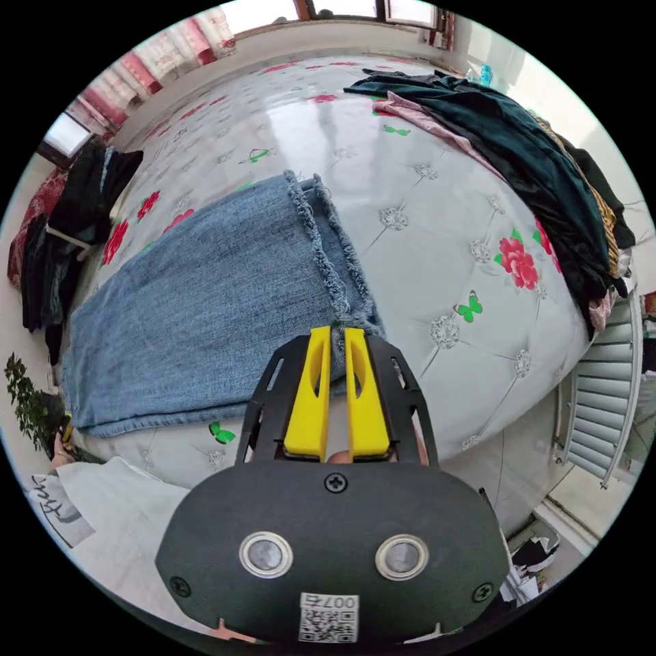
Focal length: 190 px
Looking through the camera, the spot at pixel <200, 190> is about 221 millimeters away.
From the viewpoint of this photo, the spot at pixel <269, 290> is 171 millimeters away.
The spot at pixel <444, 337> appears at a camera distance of 165 millimeters.
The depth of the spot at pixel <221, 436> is 181 millimeters.
